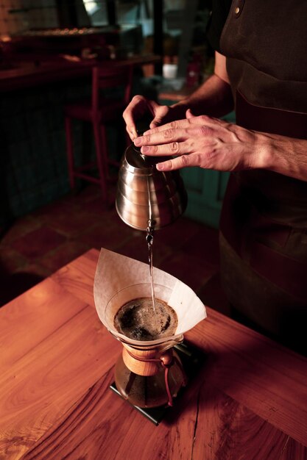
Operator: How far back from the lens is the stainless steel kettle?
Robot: 739 mm
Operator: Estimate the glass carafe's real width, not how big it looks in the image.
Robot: 117 mm
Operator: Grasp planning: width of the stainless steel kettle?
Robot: 137 mm
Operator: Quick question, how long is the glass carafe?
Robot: 206 mm
